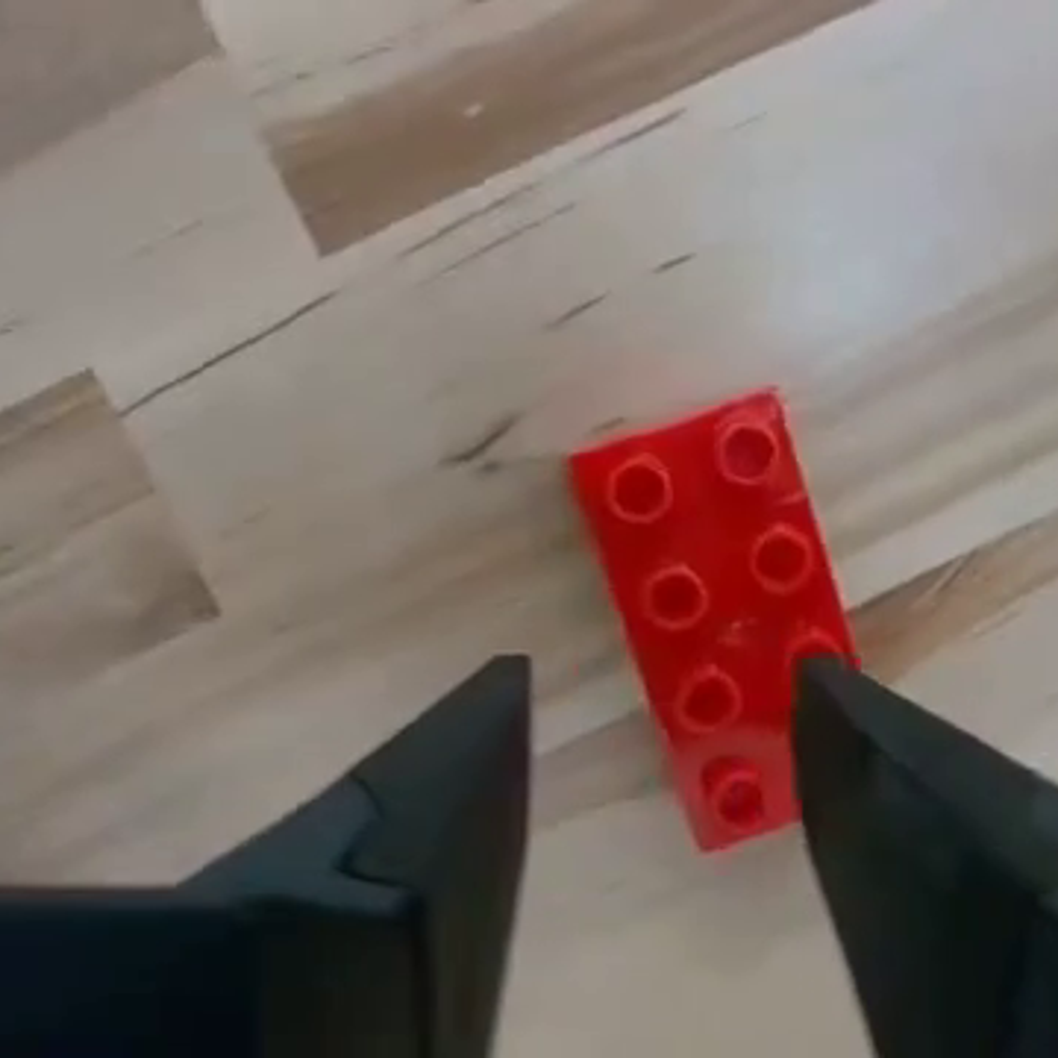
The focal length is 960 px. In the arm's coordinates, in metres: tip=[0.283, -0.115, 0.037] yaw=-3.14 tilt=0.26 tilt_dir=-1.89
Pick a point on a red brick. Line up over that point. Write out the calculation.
Red brick: at (712, 612)
Spot straight below the gripper: (631, 636)
Offset right in the image ≈ 0.013 m
Offset up in the image ≈ 0.003 m
Image right, in the arm's axes = (cos(yaw), sin(yaw)) = (cos(-3.14), sin(-3.14)) = (-1.000, -0.002)
Image up, in the arm's axes = (-sin(yaw), cos(yaw)) = (0.002, -1.000)
Move = offset right × image right + offset up × image up = 0.013 × (-1.000, -0.002) + 0.003 × (0.002, -1.000) = (-0.013, -0.003) m
Target = tip + move = (0.283, -0.115) + (-0.013, -0.003) = (0.270, -0.118) m
Length of the move = √((-0.013)² + (-0.003)²) = 0.013 m
Lined up before the move (within 0.02 m)? 0.013 < 0.02, so yes
